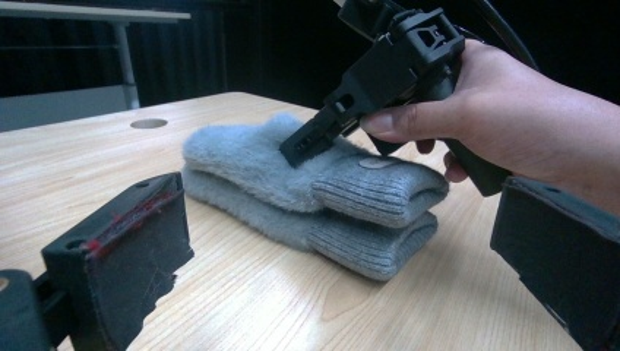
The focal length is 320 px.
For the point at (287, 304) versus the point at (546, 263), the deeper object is the point at (287, 304).
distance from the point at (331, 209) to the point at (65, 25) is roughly 1726mm
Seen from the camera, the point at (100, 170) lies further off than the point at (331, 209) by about 94mm.
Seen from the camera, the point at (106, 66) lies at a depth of 1531mm.
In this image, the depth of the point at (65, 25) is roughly 1380mm.
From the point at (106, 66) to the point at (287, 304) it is 1770mm.
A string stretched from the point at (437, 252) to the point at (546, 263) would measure 171mm.
